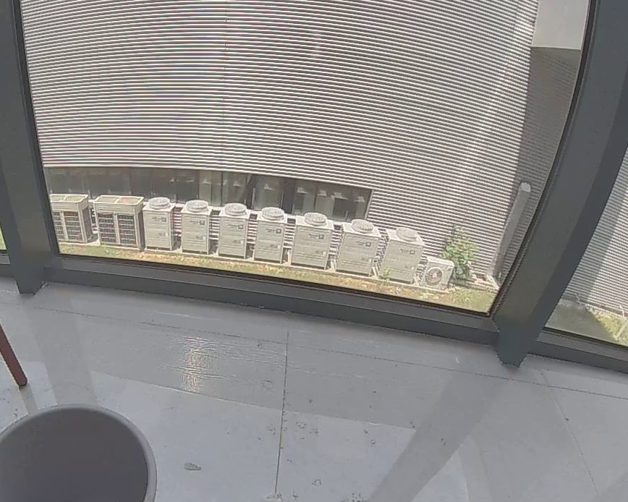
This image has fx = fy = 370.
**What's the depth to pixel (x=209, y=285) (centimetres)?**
I'd say 99.6 cm.

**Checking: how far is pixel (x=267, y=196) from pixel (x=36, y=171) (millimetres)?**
It comes to 652 mm.

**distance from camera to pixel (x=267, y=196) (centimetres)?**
100.5 cm from the camera.

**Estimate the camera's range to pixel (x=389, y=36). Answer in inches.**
It's 34.0 in away.

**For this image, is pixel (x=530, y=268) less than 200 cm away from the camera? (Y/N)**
Y

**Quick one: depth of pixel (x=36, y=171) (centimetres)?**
Depth: 87.3 cm.

